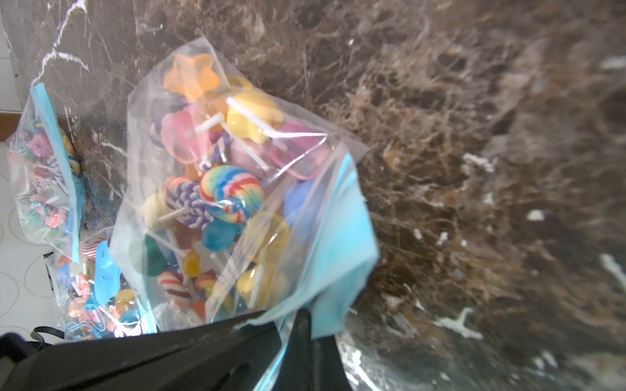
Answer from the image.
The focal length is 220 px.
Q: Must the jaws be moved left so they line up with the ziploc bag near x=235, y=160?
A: yep
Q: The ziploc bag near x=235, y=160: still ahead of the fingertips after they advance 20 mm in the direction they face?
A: yep
